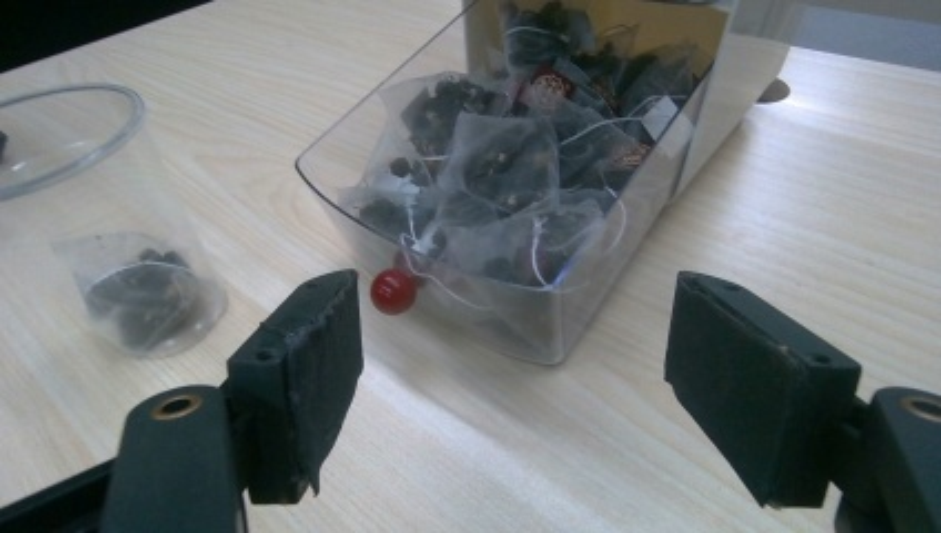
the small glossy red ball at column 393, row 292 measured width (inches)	0.7
